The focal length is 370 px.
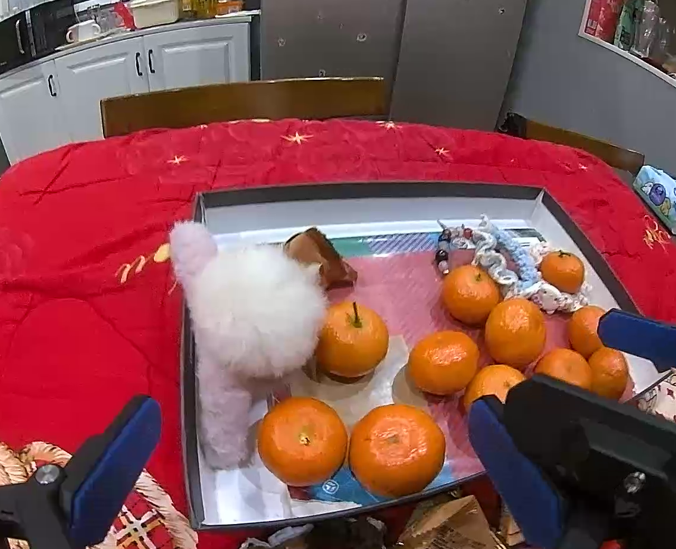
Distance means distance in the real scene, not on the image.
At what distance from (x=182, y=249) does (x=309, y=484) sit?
0.386ft

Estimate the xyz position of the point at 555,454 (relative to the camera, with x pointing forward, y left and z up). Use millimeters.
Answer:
(63, -49, -39)

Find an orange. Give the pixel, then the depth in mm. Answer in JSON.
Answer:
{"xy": [301, 440], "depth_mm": 136}

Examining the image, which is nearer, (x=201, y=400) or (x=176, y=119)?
(x=201, y=400)

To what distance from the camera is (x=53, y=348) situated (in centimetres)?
17.9

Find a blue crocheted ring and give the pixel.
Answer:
[503,256]

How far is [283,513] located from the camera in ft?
0.448

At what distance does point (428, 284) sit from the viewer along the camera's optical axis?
244 mm

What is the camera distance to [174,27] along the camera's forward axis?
110.8 cm

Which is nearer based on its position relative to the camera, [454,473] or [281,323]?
[281,323]

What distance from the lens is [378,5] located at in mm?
886

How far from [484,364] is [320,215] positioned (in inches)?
6.15

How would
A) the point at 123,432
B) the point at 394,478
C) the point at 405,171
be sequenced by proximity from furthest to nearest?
the point at 405,171 > the point at 394,478 > the point at 123,432

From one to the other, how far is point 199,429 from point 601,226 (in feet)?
1.476

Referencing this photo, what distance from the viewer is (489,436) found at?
8.8 cm

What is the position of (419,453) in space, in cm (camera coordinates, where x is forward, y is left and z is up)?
(13.5, -3.5, -7.4)

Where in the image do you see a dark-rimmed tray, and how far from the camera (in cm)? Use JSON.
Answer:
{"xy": [372, 190], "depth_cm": 27.1}

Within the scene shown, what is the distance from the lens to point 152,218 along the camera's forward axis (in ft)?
0.885

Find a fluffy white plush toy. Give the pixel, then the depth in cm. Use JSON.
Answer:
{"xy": [254, 322], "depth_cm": 13.3}

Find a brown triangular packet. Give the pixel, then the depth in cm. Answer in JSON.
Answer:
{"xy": [322, 258], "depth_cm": 20.4}

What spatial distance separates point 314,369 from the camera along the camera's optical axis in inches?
7.57

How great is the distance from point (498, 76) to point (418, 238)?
3.946 feet
